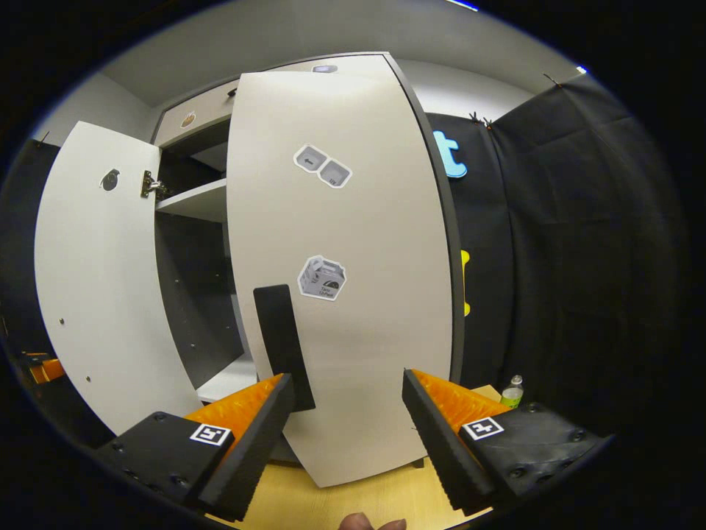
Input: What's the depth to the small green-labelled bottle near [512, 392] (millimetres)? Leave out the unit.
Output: 460
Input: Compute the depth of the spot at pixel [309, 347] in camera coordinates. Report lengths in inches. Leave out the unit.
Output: 11.0
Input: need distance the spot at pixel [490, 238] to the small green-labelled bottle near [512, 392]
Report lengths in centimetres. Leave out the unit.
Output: 75.0
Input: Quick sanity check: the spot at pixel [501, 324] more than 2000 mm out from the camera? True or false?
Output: false
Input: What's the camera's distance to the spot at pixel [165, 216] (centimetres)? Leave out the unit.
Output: 35.6
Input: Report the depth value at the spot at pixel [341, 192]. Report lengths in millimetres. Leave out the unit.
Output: 277
